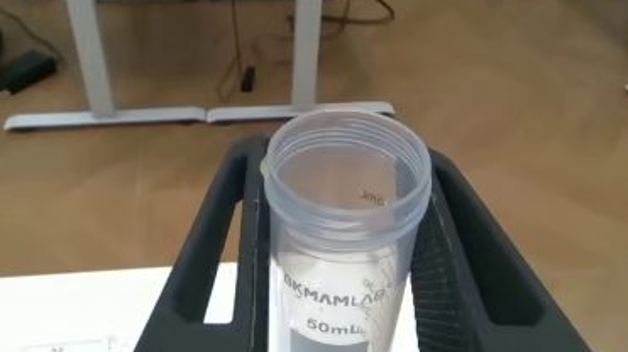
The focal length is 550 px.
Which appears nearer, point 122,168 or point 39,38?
point 122,168

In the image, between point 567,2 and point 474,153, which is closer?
point 474,153

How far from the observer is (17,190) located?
141.7 centimetres

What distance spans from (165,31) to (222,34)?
0.228 m

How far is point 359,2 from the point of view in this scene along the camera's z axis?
243.7 cm

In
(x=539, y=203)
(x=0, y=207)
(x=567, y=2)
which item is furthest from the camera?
(x=567, y=2)

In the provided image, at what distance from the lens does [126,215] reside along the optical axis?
1374 mm

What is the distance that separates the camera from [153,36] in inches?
82.84

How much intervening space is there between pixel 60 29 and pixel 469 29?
164.7 centimetres

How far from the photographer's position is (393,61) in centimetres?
205.6

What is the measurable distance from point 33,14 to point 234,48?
0.875 m

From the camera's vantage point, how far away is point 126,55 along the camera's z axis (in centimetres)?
199.0

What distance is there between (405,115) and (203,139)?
0.650 m

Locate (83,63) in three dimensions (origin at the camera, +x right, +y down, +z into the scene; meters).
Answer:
(-0.639, -0.313, 1.503)

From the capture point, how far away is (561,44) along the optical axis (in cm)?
224.0

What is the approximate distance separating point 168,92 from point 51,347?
166.6cm

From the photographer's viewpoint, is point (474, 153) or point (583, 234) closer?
point (583, 234)

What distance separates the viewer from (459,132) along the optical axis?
173.9 cm

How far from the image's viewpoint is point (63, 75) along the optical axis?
1.859m

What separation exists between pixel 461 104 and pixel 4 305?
171.5cm

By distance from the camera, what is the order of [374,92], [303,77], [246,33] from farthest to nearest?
1. [246,33]
2. [374,92]
3. [303,77]

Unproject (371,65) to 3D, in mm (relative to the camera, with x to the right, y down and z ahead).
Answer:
(209, -405, 2025)

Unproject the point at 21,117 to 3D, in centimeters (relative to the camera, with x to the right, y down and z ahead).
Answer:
(-88.0, -17.6, 161.5)
